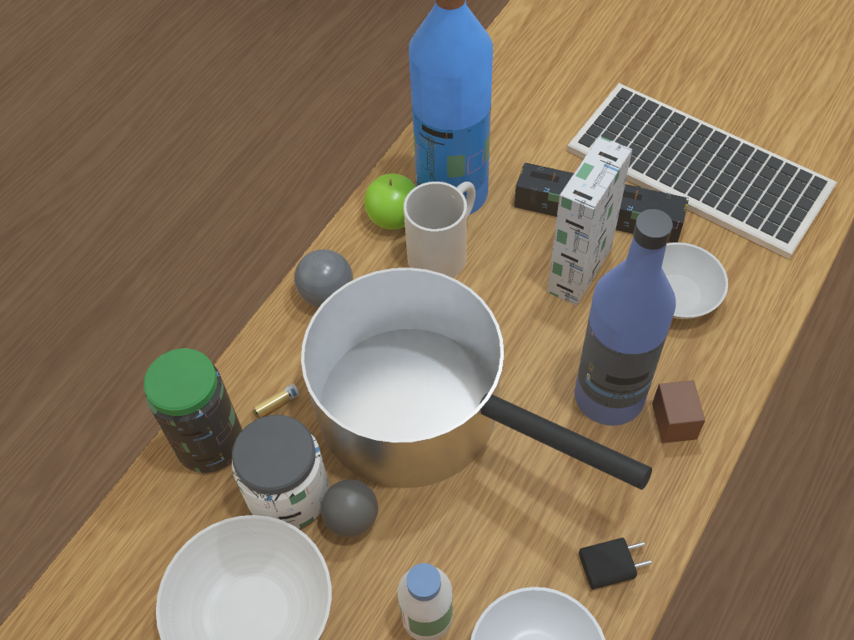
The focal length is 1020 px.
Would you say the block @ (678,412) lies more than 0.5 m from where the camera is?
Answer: Yes.
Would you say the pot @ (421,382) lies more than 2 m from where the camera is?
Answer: No.
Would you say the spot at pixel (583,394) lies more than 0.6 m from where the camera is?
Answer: Yes.
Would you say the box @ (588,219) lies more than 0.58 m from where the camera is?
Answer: Yes.
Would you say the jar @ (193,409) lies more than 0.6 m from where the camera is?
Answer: Yes.
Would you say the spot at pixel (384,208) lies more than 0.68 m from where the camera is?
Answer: Yes.
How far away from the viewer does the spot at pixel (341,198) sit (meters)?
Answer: Around 2.340 m.
